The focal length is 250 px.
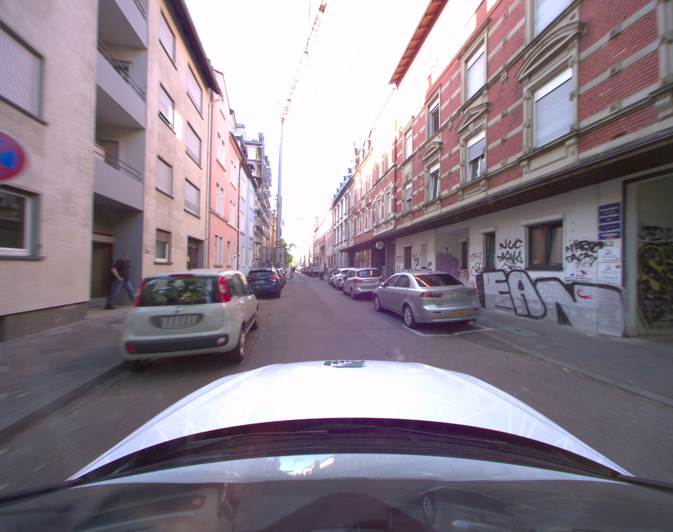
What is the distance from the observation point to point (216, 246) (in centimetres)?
1694

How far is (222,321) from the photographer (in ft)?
12.4

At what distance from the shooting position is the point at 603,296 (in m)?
5.74

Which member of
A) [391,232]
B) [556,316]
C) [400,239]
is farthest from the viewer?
[391,232]

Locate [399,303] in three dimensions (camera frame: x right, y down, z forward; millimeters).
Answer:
(1718, 1124, 7398)

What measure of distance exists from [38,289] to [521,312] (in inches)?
471

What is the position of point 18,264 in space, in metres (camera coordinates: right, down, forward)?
(-6.03, 0.00, 4.70)

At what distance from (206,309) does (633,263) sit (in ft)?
28.3

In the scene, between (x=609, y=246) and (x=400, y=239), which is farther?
(x=400, y=239)

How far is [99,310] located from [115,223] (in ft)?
9.49

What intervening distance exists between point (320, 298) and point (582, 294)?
370 inches

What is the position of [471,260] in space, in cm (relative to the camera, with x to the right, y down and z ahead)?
(514, -17, 993)

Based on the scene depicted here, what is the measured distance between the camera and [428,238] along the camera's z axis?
13.2 metres

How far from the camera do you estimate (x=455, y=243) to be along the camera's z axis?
12.5 m

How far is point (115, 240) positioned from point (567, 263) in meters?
13.7

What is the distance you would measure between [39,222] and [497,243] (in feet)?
39.7

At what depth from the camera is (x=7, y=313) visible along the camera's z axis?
14.9 feet

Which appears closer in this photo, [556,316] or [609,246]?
[609,246]

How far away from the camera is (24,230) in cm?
596

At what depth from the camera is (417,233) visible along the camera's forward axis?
14247 mm

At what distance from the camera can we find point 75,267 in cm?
598

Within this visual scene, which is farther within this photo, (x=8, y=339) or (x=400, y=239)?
(x=400, y=239)

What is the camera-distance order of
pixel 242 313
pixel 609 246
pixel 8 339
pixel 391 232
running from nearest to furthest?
pixel 242 313 → pixel 8 339 → pixel 609 246 → pixel 391 232
